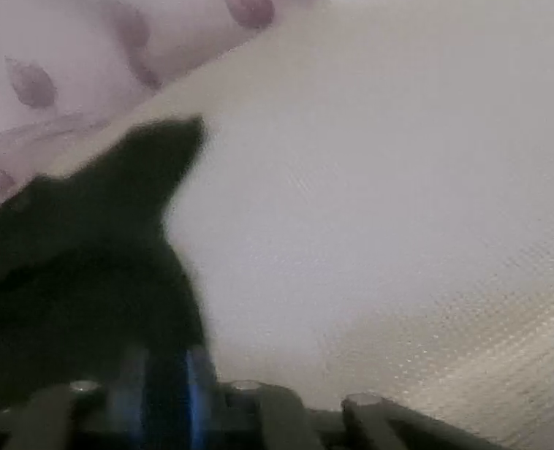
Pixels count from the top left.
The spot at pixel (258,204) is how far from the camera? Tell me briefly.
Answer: Estimated at 34.0 cm.
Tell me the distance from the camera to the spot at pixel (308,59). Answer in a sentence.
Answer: The camera is 49.8 cm from the spot at pixel (308,59).
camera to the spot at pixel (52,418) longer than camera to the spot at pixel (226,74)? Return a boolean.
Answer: false
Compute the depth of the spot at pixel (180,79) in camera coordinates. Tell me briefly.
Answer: Maybe 67.5 cm.
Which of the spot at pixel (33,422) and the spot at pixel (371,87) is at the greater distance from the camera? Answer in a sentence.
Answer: The more distant is the spot at pixel (371,87).
